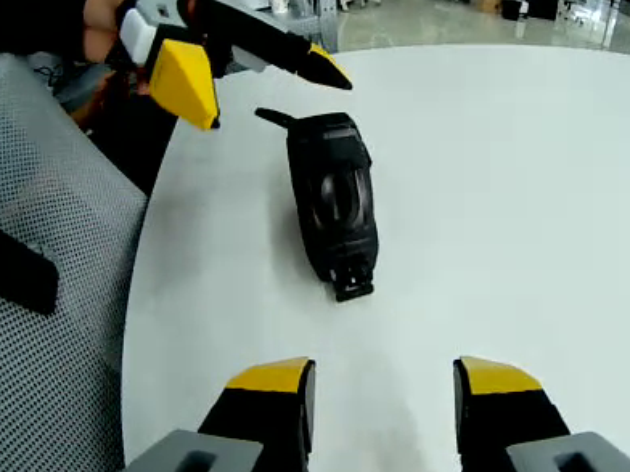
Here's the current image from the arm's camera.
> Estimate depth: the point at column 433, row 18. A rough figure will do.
3096 millimetres
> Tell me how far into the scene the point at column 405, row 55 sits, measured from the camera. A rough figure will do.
474 millimetres
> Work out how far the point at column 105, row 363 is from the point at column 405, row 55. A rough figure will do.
555 millimetres
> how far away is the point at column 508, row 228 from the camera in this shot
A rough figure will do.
226 millimetres
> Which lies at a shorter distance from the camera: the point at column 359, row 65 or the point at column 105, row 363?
The point at column 105, row 363
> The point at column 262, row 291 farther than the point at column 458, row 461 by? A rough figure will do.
88 millimetres
